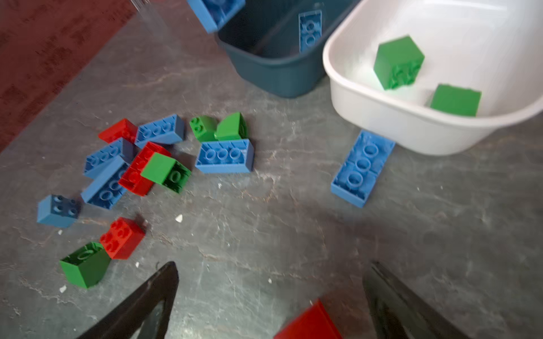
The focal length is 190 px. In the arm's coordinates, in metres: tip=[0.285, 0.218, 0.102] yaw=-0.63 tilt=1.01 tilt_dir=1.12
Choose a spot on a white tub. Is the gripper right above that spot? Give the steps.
White tub: pixel (478, 39)
Going straight down, the gripper lands at: (295, 276)
Error right in the picture ≈ 0.236 m
Error up in the picture ≈ 0.226 m
Picture right, in the arm's axes = (cos(yaw), sin(yaw)) = (cos(-0.63), sin(-0.63)) = (0.808, -0.589)
Picture up, in the arm's axes = (-sin(yaw), cos(yaw)) = (0.589, 0.808)
Move = error right · picture right + error up · picture up = 0.236 · (0.808, -0.589) + 0.226 · (0.589, 0.808) = (0.324, 0.044) m
New position = tip + move = (0.285, 0.218) + (0.324, 0.044) = (0.609, 0.262) m
Length of the move = √(0.324² + 0.044²) = 0.327 m
Lined up (within 0.02 m)? 0.327 ≥ 0.02, so no
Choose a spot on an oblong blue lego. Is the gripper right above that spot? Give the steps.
Oblong blue lego: pixel (165, 131)
Going straight down, the gripper lands at: (295, 276)
Error right in the picture ≈ -0.168 m
Error up in the picture ≈ 0.171 m
Picture right, in the arm's axes = (cos(yaw), sin(yaw)) = (cos(-0.63), sin(-0.63)) = (0.808, -0.589)
Picture up, in the arm's axes = (-sin(yaw), cos(yaw)) = (0.589, 0.808)
Move = error right · picture right + error up · picture up = -0.168 · (0.808, -0.589) + 0.171 · (0.589, 0.808) = (-0.035, 0.237) m
New position = tip + move = (0.285, 0.218) + (-0.035, 0.237) = (0.250, 0.455) m
Length of the move = √((-0.035)² + 0.237²) = 0.240 m
Lined up (within 0.02 m)? 0.240 ≥ 0.02, so no
